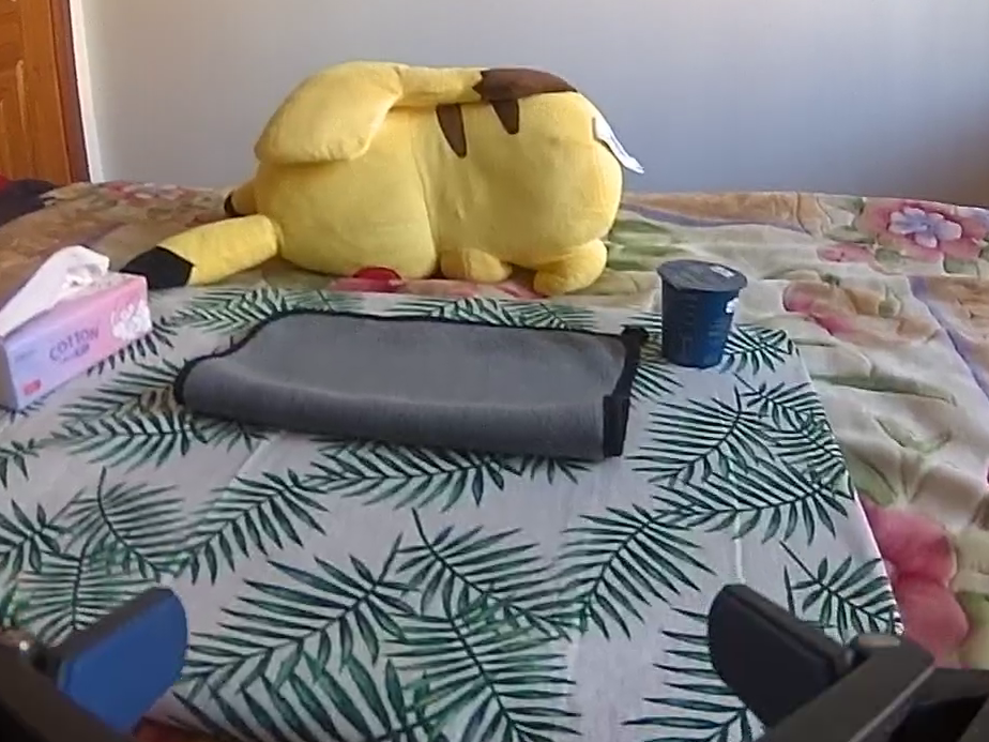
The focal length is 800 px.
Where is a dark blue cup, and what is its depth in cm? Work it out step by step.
Pixel: (700, 296)
Endpoints: (702, 261), (702, 367)
Size in pixels = 367 - 261 = 106 px
Actual size ≈ 7.8 cm
Distance from the camera = focal length × actual size / size in pixels = 800 × 7.8 / 106 = 58.9 cm
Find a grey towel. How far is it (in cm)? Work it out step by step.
Pixel: (432, 383)
Endpoints: (182, 371), (630, 394)
Size in pixels = √((630 - 182)² + (394 - 371)²) = 449 px
Actual size ≈ 29.4 cm
Distance from the camera = focal length × actual size / size in pixels = 800 × 29.4 / 449 = 52.4 cm
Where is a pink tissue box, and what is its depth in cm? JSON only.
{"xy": [16, 368], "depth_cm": 50.6}
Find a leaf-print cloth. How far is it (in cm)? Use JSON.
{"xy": [408, 620], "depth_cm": 34.3}
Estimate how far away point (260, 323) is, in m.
0.62
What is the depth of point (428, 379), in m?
0.53
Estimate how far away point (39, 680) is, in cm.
7.6
